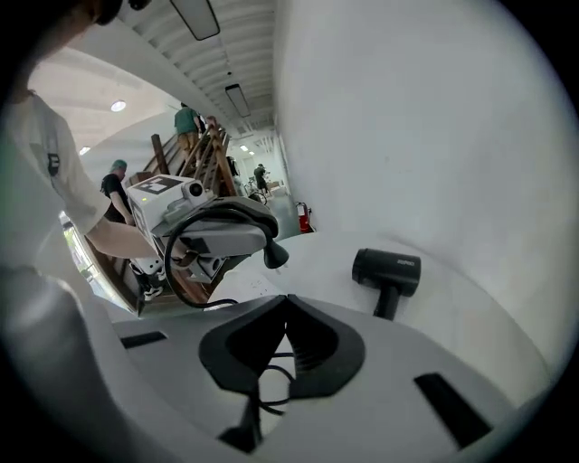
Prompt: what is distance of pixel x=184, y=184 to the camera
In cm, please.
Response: ~14.7 centimetres

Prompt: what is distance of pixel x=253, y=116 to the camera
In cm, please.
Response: ~279.6 centimetres

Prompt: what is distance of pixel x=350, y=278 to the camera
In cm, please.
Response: ~26.9 centimetres

